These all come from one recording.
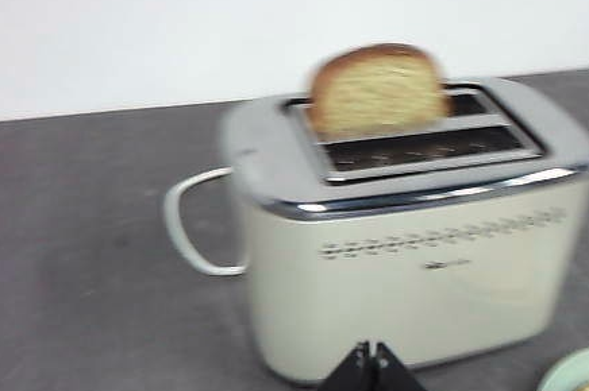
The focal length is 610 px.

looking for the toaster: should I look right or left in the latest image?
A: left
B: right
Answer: B
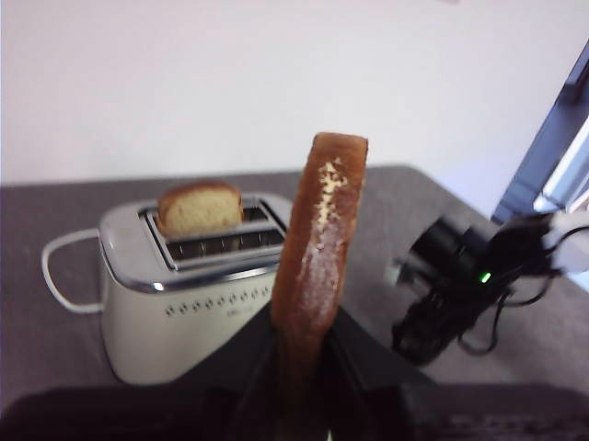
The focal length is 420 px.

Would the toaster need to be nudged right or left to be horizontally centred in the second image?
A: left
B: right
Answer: B
